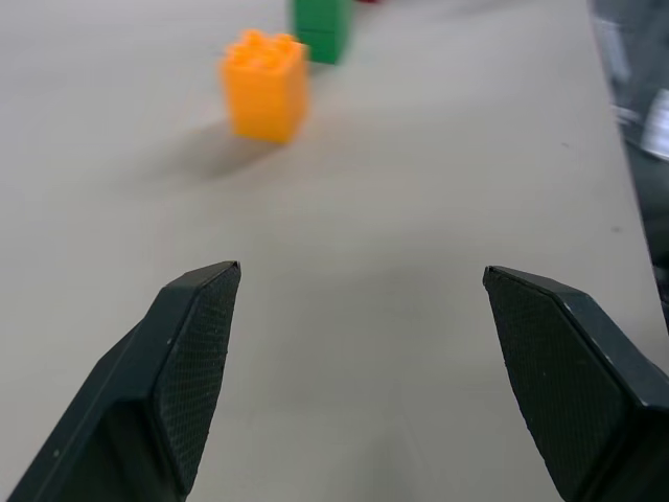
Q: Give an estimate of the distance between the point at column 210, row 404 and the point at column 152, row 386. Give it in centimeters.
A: About 2.2 centimeters.
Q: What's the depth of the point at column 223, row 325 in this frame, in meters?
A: Roughly 0.086 meters from the viewpoint.
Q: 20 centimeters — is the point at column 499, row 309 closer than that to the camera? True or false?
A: true
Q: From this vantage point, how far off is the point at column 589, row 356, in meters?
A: Estimated at 0.063 meters.
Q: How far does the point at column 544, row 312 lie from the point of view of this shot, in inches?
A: About 3.0 inches.
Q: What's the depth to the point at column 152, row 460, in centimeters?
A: The point at column 152, row 460 sits about 6.1 centimeters away.
